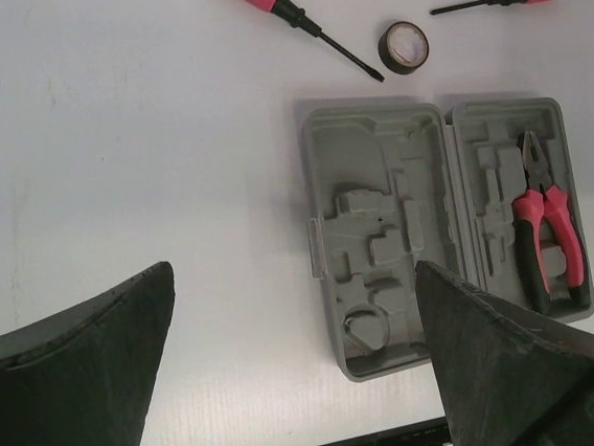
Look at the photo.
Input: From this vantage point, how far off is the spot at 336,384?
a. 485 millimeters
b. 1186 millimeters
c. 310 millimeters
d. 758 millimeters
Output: c.
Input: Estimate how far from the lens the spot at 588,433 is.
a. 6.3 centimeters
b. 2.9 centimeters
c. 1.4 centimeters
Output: a.
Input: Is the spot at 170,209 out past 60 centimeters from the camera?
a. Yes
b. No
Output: b.
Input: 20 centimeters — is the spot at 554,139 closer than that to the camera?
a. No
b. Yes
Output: a.
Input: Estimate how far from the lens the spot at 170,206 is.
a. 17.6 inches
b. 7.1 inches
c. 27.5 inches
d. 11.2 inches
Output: d.
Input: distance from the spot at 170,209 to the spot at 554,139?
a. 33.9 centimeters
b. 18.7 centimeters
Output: a.
